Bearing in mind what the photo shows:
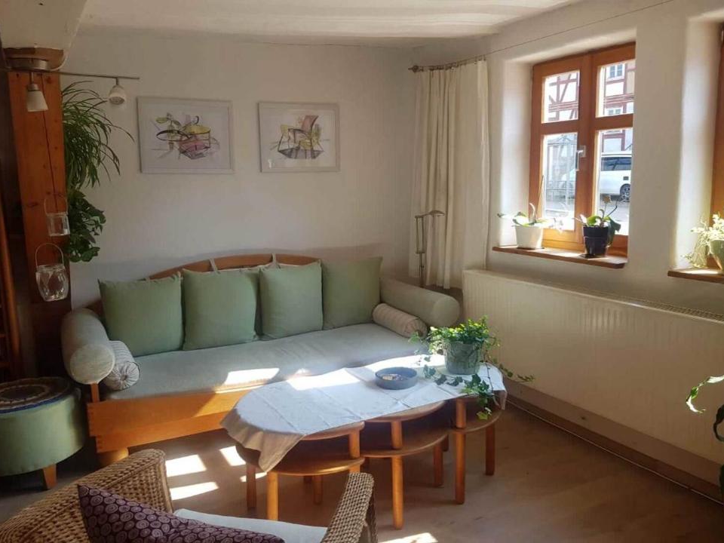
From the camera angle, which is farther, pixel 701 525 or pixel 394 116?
pixel 394 116

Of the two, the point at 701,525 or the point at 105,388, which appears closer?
the point at 701,525

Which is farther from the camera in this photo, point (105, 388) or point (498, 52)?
point (498, 52)

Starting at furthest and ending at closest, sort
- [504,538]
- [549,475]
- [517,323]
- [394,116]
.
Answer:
[394,116], [517,323], [549,475], [504,538]

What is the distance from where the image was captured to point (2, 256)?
3.45m

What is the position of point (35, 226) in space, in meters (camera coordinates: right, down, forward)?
(-1.87, -0.26, 3.55)

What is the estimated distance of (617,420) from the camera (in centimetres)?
326

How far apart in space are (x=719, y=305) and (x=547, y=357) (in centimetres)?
100

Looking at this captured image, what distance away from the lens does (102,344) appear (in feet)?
10.6

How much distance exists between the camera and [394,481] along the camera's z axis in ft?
9.02

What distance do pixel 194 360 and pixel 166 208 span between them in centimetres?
118

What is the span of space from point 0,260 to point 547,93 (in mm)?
3473

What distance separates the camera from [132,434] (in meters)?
3.31

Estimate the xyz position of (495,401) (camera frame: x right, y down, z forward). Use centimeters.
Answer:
(64, 62, 297)

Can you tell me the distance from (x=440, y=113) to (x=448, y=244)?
3.14 feet

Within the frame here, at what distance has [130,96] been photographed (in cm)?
410

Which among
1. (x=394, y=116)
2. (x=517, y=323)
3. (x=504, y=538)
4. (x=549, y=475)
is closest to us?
(x=504, y=538)

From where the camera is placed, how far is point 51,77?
3457 millimetres

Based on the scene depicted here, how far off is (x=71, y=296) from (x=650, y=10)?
3740 mm

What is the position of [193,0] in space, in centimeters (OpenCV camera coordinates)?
(-85, -137, 314)

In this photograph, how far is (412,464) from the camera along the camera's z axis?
3374mm

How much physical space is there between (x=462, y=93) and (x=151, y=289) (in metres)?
2.47

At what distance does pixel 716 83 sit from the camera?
3.04 meters
